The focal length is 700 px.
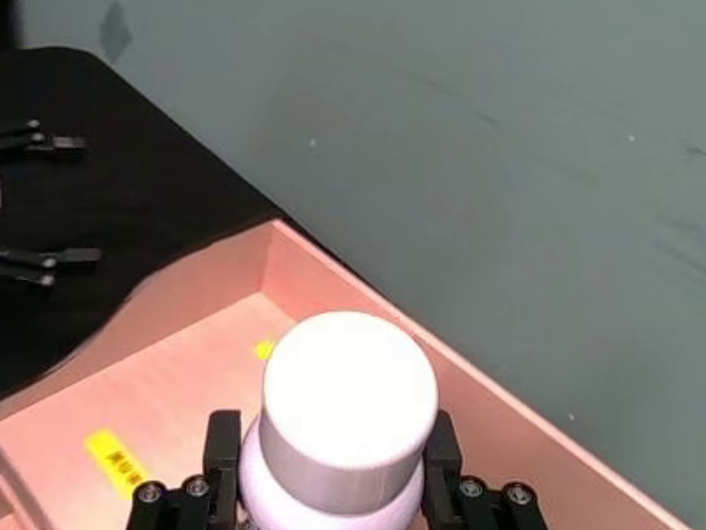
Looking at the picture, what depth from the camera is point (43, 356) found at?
1.484 feet

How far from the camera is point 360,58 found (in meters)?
0.53

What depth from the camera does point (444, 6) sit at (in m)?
0.47

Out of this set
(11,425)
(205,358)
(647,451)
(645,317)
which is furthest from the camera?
(647,451)

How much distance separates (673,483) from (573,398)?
7.8 centimetres

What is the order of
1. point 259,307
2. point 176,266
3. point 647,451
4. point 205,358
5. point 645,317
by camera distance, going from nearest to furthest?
point 176,266 → point 205,358 → point 259,307 → point 645,317 → point 647,451

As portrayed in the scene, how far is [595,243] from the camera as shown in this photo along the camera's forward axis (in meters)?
0.45

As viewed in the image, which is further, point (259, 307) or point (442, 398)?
point (259, 307)

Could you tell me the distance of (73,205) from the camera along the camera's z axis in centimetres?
58.4

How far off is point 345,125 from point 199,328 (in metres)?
0.24

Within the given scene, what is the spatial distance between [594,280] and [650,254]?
0.04 meters

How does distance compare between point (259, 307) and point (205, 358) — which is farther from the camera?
point (259, 307)

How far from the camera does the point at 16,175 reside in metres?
0.60

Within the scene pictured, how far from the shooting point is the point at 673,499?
0.48 meters

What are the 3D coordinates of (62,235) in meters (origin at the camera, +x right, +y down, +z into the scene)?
(-0.238, -0.024, 0.550)

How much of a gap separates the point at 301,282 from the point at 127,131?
1.290 feet

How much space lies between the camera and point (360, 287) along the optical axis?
0.37 meters

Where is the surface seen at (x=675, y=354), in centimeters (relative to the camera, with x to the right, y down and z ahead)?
(19.5, 5.4, 44.1)

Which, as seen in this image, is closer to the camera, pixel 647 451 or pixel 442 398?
pixel 442 398

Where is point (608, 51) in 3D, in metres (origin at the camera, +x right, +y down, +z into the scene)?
(0.146, -0.123, 0.402)

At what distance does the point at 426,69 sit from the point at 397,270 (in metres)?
0.17

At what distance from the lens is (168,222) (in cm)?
59.5

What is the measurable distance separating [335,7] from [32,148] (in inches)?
10.26
